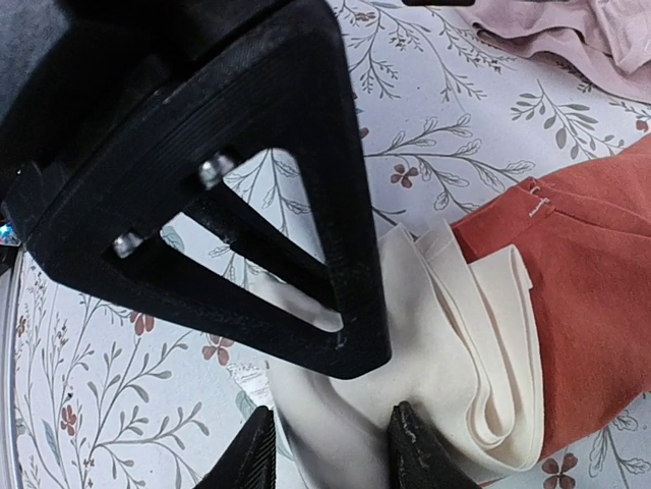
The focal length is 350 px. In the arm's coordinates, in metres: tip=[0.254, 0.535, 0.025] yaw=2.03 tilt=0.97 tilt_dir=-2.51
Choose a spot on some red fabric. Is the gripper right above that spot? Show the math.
Red fabric: pixel (577, 223)
Where the gripper would land: (331, 419)
Error right in the image ≈ 0.089 m
Error up in the image ≈ 0.051 m
Image right, in the arm's axes = (cos(yaw), sin(yaw)) = (cos(2.03), sin(2.03)) = (-0.443, 0.896)
Image up, in the arm's axes = (-sin(yaw), cos(yaw)) = (-0.896, -0.443)
Move = error right · image right + error up · image up = 0.089 · (-0.443, 0.896) + 0.051 · (-0.896, -0.443) = (-0.085, 0.057) m
New position = tip + move = (0.254, 0.535) + (-0.085, 0.057) = (0.169, 0.592) m
Length of the move = √((-0.085)² + 0.057²) = 0.102 m
Lined up (within 0.02 m)? 0.102 ≥ 0.02, so no
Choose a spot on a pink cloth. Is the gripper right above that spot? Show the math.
Pink cloth: pixel (527, 35)
Where the gripper would land: (331, 419)
Error right in the image ≈ 0.119 m
Error up in the image ≈ 0.170 m
Image right, in the arm's axes = (cos(yaw), sin(yaw)) = (cos(2.03), sin(2.03)) = (-0.443, 0.896)
Image up, in the arm's axes = (-sin(yaw), cos(yaw)) = (-0.896, -0.443)
Move = error right · image right + error up · image up = 0.119 · (-0.443, 0.896) + 0.170 · (-0.896, -0.443) = (-0.205, 0.031) m
New position = tip + move = (0.254, 0.535) + (-0.205, 0.031) = (0.049, 0.566) m
Length of the move = √((-0.205)² + 0.031²) = 0.207 m
Lined up (within 0.02 m)? 0.207 ≥ 0.02, so no
